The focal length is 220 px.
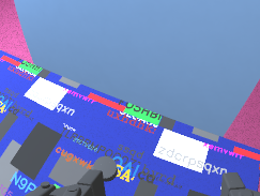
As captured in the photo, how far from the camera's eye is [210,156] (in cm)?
36.1

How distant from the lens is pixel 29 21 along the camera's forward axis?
92.2 cm

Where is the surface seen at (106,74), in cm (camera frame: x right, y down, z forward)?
(-10.3, -10.0, 93.7)

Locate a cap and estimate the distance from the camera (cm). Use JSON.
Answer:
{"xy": [106, 167], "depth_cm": 33.6}

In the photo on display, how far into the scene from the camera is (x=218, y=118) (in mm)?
813

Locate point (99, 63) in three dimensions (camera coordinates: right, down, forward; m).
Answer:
(-0.133, -0.142, 0.908)

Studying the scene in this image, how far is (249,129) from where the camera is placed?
45.94 inches

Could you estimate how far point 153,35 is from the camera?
676 mm

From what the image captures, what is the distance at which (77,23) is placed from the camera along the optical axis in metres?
0.795

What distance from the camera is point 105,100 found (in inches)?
17.51

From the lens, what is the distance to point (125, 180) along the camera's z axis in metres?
0.341
